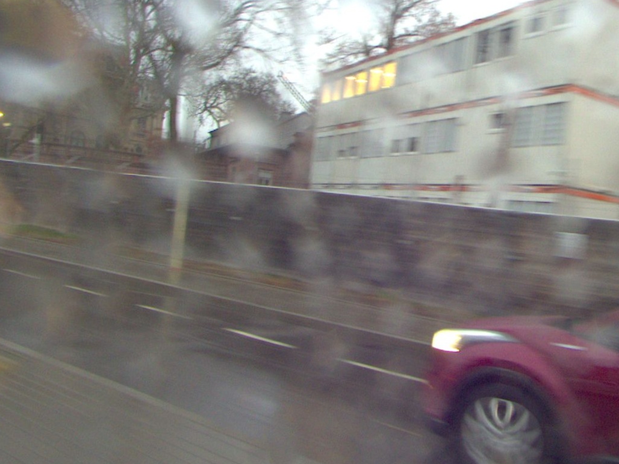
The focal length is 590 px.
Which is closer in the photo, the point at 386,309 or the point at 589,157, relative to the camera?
the point at 386,309

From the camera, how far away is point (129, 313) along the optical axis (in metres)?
8.81

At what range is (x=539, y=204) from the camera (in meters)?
16.8

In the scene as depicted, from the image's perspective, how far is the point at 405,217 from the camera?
12305 millimetres

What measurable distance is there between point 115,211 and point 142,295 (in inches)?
327

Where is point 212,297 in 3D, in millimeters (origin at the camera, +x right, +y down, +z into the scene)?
(-1688, 1134, 11023)

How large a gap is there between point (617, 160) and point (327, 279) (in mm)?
9990

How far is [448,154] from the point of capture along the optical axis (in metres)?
21.0

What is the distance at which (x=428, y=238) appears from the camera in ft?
39.1

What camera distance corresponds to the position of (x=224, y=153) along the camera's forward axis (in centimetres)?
5962

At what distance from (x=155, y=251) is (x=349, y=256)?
661cm

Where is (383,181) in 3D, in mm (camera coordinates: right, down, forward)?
(3124, -2057, 24849)

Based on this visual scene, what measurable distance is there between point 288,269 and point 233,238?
1.99m

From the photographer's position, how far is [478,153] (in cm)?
1946

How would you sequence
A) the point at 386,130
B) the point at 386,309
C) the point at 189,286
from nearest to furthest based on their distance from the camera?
1. the point at 386,309
2. the point at 189,286
3. the point at 386,130

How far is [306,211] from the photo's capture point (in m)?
14.0

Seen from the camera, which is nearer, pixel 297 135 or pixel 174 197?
pixel 174 197

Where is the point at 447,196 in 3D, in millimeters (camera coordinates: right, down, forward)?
(4916, -1236, 20776)

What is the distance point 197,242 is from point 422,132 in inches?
407

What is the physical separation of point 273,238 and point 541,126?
28.5 ft

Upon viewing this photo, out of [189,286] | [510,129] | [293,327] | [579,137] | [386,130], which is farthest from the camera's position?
[386,130]

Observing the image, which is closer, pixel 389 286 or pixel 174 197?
pixel 389 286

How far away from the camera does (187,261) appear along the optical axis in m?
16.5
